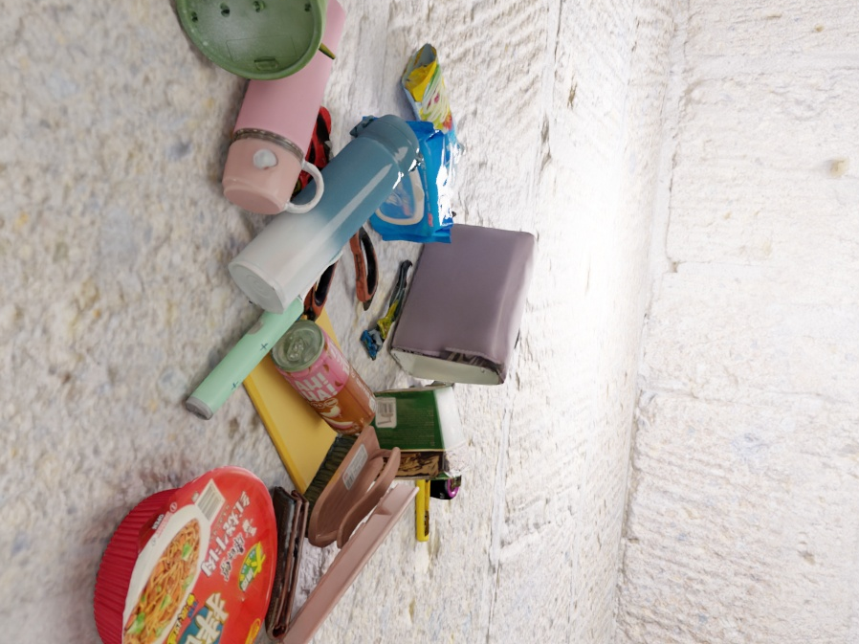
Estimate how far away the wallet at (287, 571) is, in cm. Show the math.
Edge pixels: (286, 489), (279, 639)
Physical span across the line of sight ≈ 14.0 cm
Span in the image = sqrt((286 - 279)^2 + (639 - 489)^2) = 150 px
Focal length ≈ 880 px
Depth = focal length * physical span / span in the image = 880 * 14.0 / 150 = 82.1 cm
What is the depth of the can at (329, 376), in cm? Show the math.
Edge pixels: (285, 332), (363, 428)
Physical span across the line of sight ≈ 12.2 cm
Span in the image = sqrt((363 - 285)^2 + (428 - 332)^2) = 124 px
Depth = focal length * physical span / span in the image = 880 * 12.2 / 124 = 86.6 cm
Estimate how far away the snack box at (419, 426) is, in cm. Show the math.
Edge pixels: (375, 430), (464, 431)
Physical span across the line of sight ≈ 10.6 cm
Span in the image = sqrt((464 - 375)^2 + (431 - 430)^2) = 89 px
Depth = focal length * physical span / span in the image = 880 * 10.6 / 89 = 104.8 cm
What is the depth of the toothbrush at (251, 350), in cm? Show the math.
Edge pixels: (300, 295), (194, 414)
Physical span across the line of sight ≈ 14.4 cm
Span in the image = sqrt((300 - 194)^2 + (414 - 295)^2) = 159 px
Depth = focal length * physical span / span in the image = 880 * 14.4 / 159 = 79.7 cm
